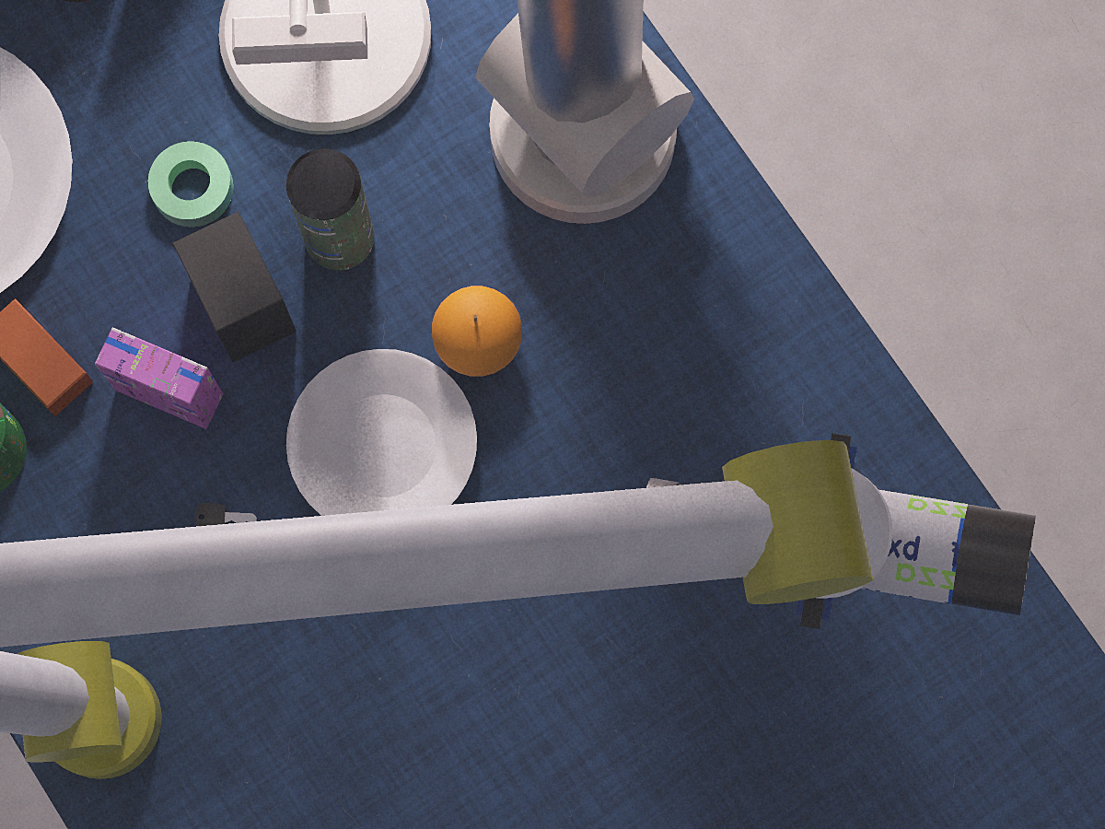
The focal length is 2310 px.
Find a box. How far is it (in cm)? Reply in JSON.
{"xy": [235, 286], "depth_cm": 165.9}
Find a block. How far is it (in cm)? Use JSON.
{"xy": [39, 359], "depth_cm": 171.0}
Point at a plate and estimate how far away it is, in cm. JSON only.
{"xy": [380, 435], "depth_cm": 172.3}
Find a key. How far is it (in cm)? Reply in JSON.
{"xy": [219, 515], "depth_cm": 171.0}
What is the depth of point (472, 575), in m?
1.12
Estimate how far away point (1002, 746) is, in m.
1.68
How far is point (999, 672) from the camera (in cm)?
168.7
